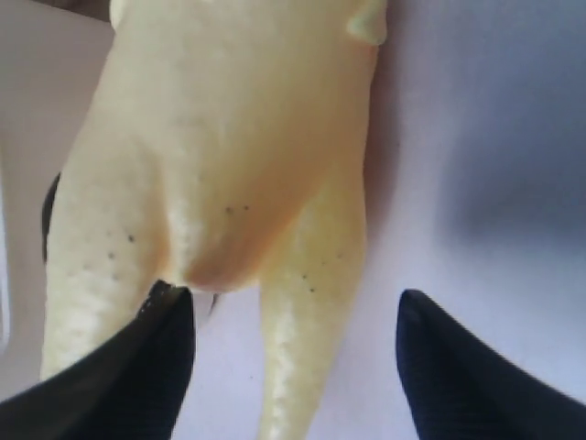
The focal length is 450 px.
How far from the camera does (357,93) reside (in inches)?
5.20

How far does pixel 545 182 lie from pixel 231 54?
0.096 m

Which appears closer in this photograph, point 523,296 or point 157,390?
point 157,390

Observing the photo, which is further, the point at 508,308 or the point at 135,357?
the point at 508,308

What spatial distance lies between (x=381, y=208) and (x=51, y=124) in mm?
113

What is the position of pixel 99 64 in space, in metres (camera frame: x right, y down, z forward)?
(-0.067, -0.047, 0.158)

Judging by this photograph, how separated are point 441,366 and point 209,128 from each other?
0.078m

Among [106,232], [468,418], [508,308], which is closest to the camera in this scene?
[468,418]

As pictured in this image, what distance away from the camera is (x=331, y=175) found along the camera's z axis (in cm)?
12.5

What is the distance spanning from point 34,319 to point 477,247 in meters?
0.139

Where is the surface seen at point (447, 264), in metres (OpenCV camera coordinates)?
(0.051, 0.021, 0.150)

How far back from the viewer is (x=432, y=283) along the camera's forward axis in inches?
6.05

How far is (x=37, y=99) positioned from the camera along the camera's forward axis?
0.138 metres

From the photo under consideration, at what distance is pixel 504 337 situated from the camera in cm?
14.0

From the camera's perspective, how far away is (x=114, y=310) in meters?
0.114

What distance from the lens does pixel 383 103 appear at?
0.161 meters

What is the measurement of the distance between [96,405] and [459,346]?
0.211ft

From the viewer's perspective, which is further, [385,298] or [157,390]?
[385,298]

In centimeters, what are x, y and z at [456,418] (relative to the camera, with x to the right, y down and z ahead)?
(2.9, 3.9, 8.1)

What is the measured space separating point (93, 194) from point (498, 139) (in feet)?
0.385

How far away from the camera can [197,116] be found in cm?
11.9

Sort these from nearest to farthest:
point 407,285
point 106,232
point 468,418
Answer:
point 468,418, point 106,232, point 407,285

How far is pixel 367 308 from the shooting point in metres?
0.170
